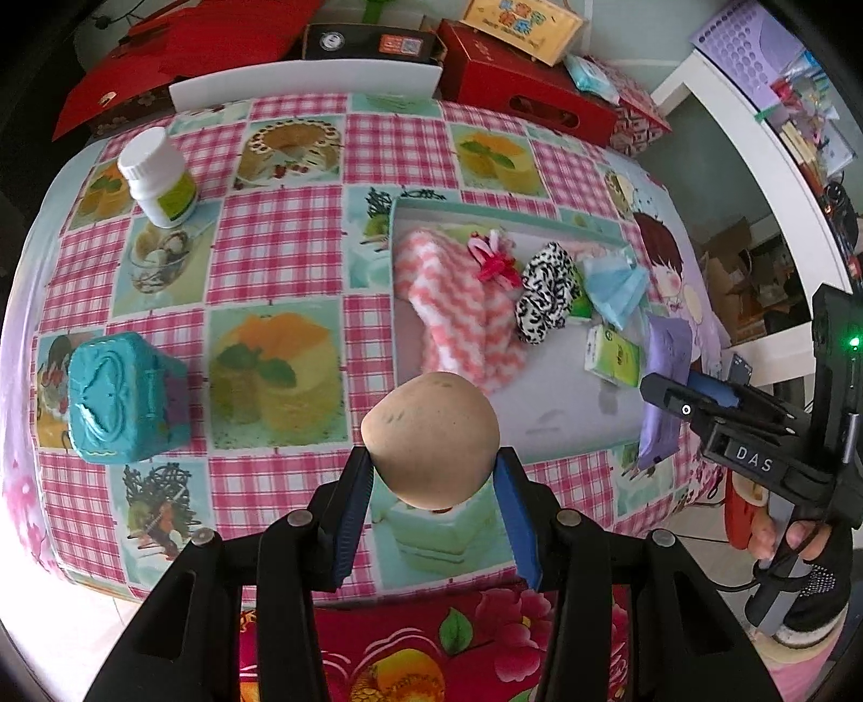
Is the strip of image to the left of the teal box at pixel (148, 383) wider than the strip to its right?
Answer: no
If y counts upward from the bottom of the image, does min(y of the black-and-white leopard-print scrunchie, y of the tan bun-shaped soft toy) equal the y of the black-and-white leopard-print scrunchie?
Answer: no
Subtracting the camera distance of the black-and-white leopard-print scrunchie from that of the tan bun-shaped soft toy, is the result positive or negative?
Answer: negative
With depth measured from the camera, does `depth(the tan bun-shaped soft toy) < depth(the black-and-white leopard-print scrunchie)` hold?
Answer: yes
